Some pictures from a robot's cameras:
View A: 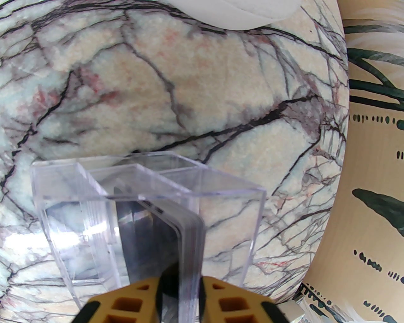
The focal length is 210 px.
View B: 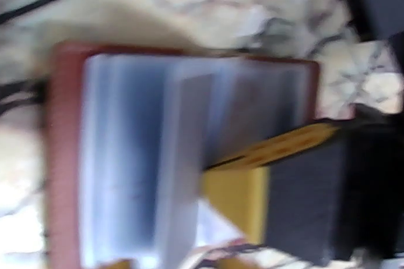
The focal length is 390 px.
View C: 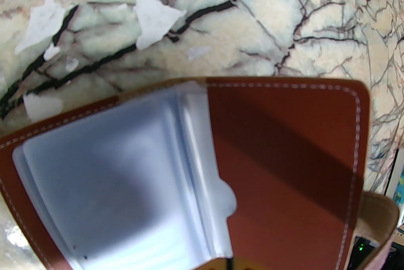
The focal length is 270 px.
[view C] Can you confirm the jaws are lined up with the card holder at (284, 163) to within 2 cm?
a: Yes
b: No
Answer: b
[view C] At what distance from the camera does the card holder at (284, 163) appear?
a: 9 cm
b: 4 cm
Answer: a
